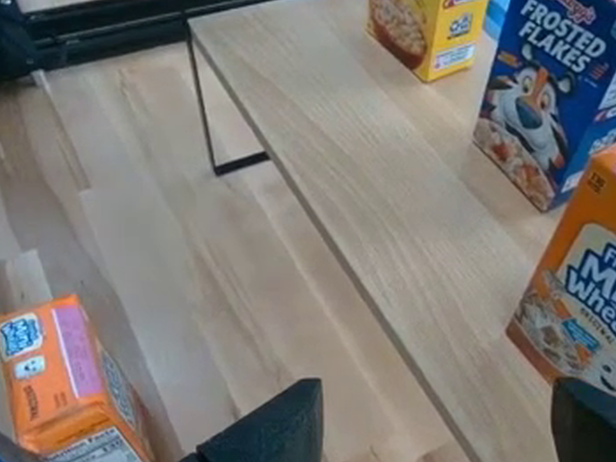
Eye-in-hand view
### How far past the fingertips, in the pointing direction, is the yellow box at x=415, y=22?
12.1 inches.

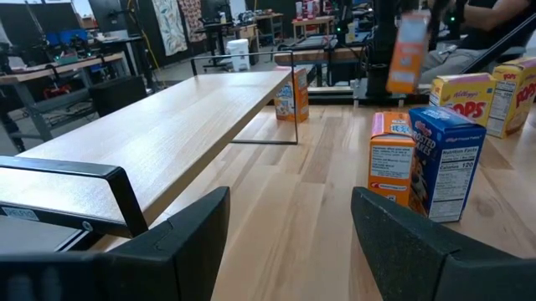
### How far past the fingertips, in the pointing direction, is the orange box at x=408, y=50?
15.2 inches.

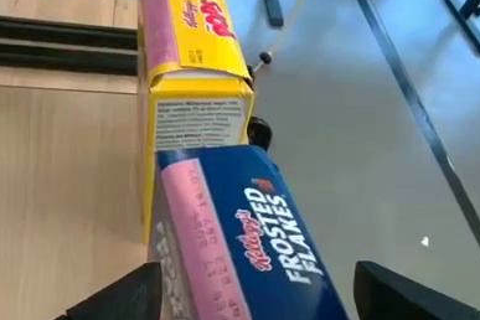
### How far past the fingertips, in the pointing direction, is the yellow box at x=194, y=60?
2.3 inches.

